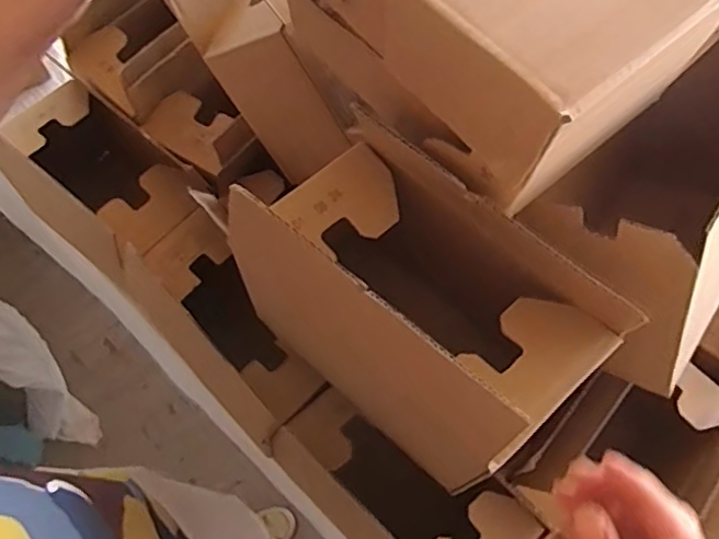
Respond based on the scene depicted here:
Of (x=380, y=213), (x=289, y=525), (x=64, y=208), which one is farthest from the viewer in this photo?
(x=289, y=525)

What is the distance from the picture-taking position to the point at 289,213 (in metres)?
0.45

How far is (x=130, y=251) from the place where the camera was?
602 mm

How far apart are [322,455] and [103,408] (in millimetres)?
1060

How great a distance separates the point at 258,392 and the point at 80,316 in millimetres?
1103

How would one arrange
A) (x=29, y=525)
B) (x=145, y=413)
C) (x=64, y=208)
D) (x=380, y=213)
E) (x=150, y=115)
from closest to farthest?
1. (x=29, y=525)
2. (x=380, y=213)
3. (x=64, y=208)
4. (x=150, y=115)
5. (x=145, y=413)

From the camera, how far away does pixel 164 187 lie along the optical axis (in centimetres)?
69.0

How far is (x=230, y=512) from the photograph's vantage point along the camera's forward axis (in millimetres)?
872

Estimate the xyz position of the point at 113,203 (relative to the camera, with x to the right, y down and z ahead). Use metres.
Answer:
(-0.263, -0.071, 0.664)

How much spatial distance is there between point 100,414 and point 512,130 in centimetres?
136.9

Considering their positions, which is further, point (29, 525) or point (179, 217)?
point (179, 217)

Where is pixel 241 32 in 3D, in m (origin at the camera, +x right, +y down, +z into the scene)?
(-0.111, -0.222, 0.586)

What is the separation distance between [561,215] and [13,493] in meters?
0.36

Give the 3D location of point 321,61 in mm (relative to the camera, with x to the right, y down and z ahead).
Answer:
(-32, -172, 522)

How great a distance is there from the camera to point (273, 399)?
61.9 cm

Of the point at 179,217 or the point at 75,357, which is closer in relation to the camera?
the point at 179,217

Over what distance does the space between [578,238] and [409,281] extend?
135 millimetres

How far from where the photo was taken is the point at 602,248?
0.43 meters

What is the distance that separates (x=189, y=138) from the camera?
712mm

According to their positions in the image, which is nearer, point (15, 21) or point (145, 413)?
point (15, 21)

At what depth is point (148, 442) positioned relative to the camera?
4.781 feet

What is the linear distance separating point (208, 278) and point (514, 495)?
0.37 m

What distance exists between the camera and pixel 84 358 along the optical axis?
1.51 metres
